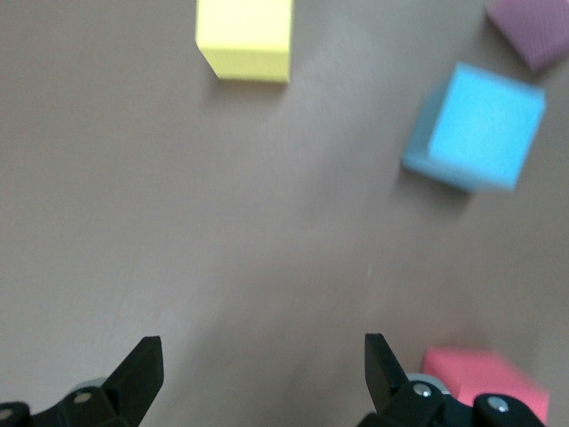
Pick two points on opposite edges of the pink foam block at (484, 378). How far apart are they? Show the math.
True span ≈ 10.9 cm
Endpoints: (424, 364), (548, 394)
Apparent span = sqrt((548 - 424)^2 + (394 - 364)^2) = 128 px
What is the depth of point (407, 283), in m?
0.29
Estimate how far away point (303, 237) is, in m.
0.29
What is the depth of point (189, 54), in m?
0.28
